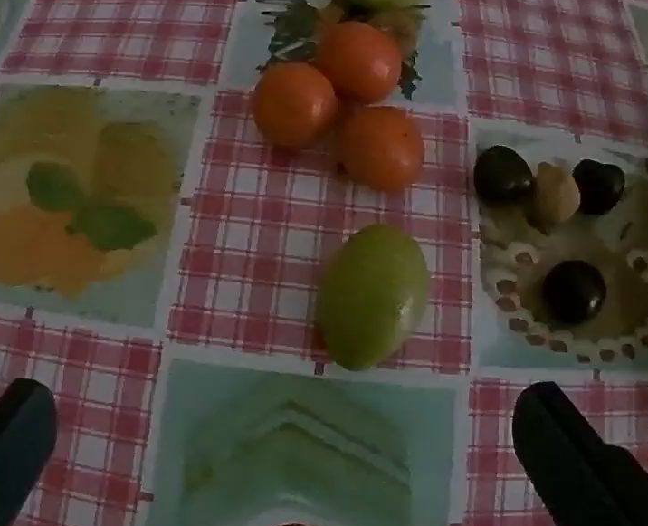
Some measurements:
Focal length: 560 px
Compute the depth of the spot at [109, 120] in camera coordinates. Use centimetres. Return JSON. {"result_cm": 24.5}
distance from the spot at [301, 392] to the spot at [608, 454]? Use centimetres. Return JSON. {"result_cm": 14.6}
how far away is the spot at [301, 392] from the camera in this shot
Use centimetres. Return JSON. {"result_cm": 21.1}
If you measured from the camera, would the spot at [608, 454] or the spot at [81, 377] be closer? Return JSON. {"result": "spot at [608, 454]"}
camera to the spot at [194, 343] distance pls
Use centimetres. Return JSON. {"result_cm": 21.4}
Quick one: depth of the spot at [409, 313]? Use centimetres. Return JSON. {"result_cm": 19.8}
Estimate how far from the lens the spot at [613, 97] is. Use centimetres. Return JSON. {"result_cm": 27.4}
